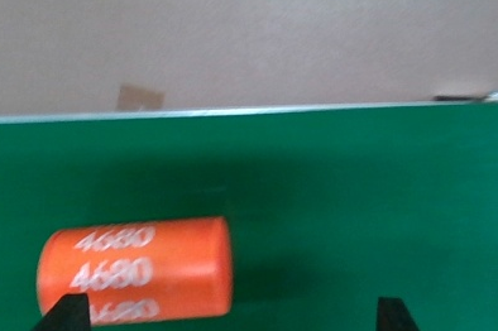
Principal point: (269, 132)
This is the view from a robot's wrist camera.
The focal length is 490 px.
1. Starting at the gripper's fingertips, how far do you go along each camera axis (x right, y down, z forward) to get to the orange cylinder? Answer in cm as x, y, z.
(-4.4, -0.4, 3.5)
